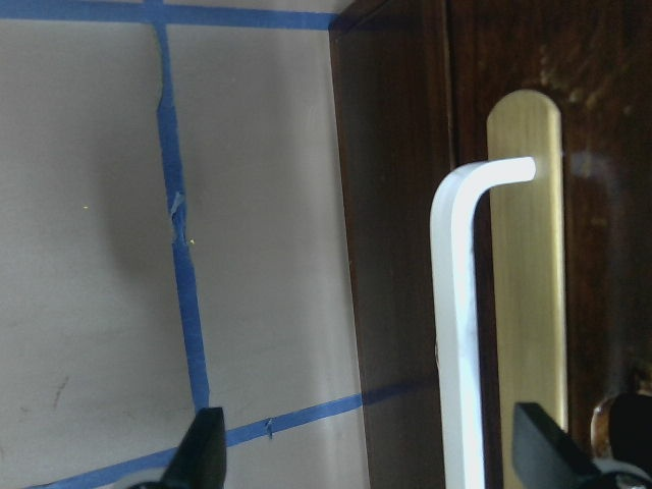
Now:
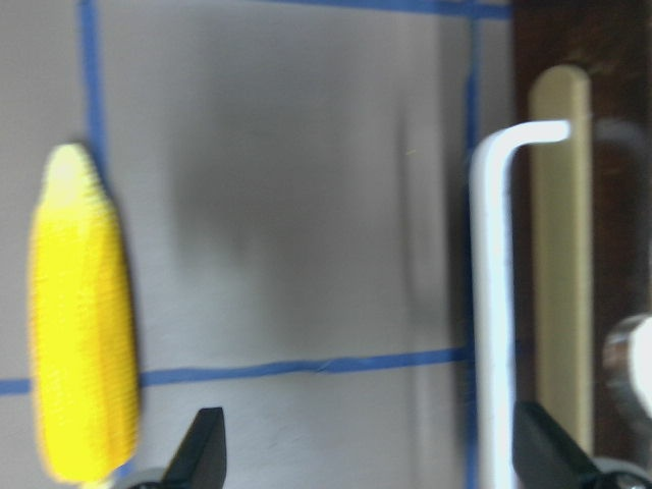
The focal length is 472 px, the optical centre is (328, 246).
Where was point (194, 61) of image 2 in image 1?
out of view
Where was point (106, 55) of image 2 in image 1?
out of view
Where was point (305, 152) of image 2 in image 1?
out of view
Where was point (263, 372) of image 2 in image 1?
out of view
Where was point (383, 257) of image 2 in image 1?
[70, 345]
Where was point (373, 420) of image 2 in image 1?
out of view
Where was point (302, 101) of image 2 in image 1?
out of view
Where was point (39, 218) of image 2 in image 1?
out of view
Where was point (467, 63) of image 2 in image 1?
[157, 83]
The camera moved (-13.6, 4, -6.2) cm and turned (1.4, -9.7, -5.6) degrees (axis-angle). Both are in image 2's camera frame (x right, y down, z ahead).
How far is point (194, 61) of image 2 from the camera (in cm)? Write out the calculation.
Same point in image 1: out of view, so can't triangulate
Estimated depth ≈ 29.2 cm
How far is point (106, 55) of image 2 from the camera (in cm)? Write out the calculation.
Same point in image 1: out of view, so can't triangulate
Estimated depth ≈ 28.1 cm
